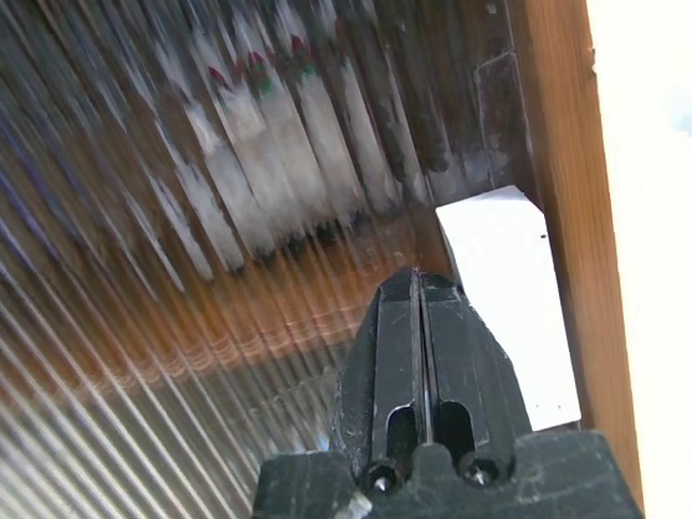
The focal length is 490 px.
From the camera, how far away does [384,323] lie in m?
0.085

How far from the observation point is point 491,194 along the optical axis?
0.347ft

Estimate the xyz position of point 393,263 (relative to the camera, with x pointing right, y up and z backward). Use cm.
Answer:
(1.3, -0.1, -13.2)

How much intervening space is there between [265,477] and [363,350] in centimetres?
2.6

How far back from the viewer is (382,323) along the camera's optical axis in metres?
0.085

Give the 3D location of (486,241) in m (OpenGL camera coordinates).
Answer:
(0.028, 0.004, -0.097)

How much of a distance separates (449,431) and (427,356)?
0.012 meters

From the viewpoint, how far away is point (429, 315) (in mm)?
87

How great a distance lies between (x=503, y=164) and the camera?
0.113 metres

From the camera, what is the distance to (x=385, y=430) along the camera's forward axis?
6.6 cm

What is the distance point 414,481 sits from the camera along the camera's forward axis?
0.193 ft

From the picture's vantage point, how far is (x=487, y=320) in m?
0.100

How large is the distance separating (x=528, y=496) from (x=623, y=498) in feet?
0.034

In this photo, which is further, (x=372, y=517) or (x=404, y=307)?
(x=404, y=307)

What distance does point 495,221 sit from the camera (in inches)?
3.93

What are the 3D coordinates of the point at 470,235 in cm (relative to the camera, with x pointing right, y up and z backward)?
(2.5, 0.5, -9.9)

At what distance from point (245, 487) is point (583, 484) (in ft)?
0.483

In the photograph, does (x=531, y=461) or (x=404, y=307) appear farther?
(x=404, y=307)
